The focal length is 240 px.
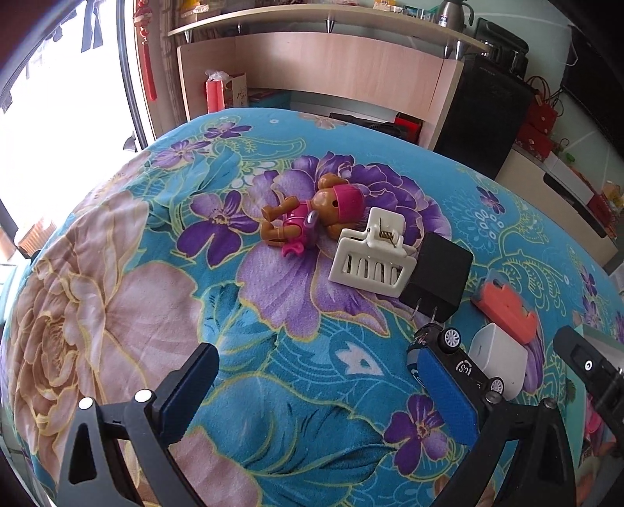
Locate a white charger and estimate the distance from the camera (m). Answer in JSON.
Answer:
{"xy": [497, 357], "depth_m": 0.113}

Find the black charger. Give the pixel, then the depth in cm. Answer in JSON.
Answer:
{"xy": [439, 279], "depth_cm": 14.0}

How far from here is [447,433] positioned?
0.11m

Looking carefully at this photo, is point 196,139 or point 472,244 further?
point 196,139

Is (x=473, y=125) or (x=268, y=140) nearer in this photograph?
(x=268, y=140)

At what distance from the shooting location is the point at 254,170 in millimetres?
220

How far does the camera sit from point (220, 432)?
9.9 centimetres

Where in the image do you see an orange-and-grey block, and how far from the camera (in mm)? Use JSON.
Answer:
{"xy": [505, 308], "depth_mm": 140}

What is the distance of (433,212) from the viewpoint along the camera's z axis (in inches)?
8.33

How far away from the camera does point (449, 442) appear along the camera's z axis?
103mm

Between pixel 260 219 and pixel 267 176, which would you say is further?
pixel 267 176

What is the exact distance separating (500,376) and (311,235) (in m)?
0.16

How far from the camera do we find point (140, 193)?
0.598 ft

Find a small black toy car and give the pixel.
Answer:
(456,359)

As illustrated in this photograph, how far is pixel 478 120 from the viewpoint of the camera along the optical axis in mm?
739

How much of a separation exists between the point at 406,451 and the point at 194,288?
16.8 centimetres

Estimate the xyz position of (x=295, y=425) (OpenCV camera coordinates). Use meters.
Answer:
(-0.011, 0.079, 0.107)

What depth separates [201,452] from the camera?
9.1 cm

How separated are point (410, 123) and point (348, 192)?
1265 millimetres

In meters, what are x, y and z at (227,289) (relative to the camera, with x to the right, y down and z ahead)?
(-0.059, 0.010, 0.150)

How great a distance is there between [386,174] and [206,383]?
250mm
